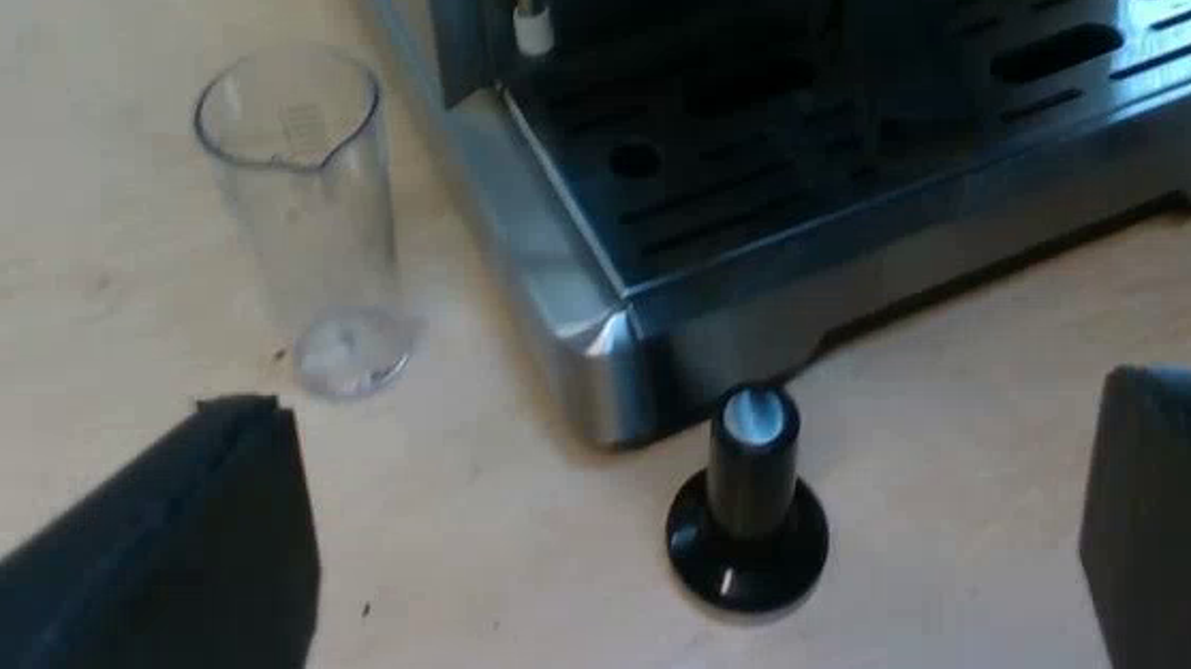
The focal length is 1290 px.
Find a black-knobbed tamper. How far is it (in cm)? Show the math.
Position in the image: (749, 503)
Edges: (676, 500), (815, 500)
Apparent span = 815 − 676 = 139 px
Real span ≈ 4.3 cm
Depth = focal length × real span ÷ apparent span = 1290 × 4.3 ÷ 139 = 39.9 cm
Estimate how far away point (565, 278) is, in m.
0.408
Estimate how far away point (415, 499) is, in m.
0.413
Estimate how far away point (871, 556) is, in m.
0.398
